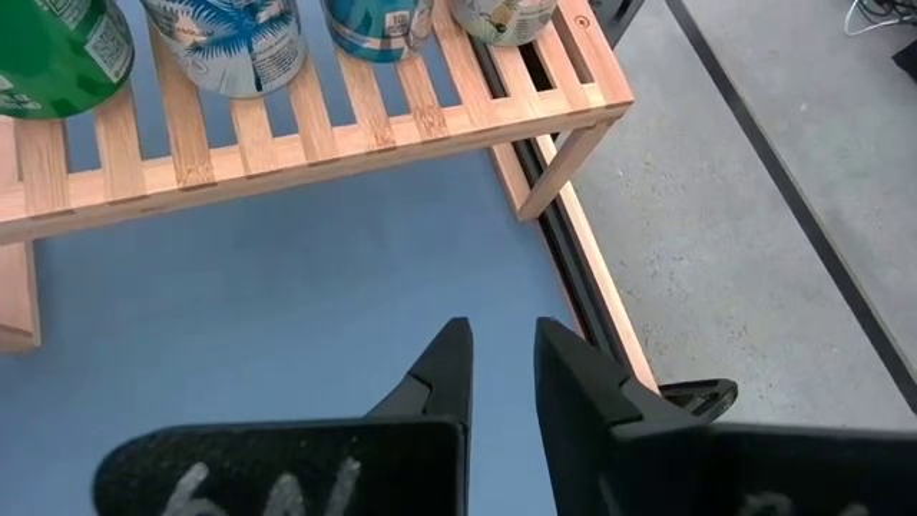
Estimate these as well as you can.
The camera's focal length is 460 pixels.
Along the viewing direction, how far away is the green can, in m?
The distance between the camera and the green can comes out to 0.164 m.
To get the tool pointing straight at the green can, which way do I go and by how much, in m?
The lateral and vertical move bringing the gripper in line with the green can is 0.154 m left and 0.070 m up.
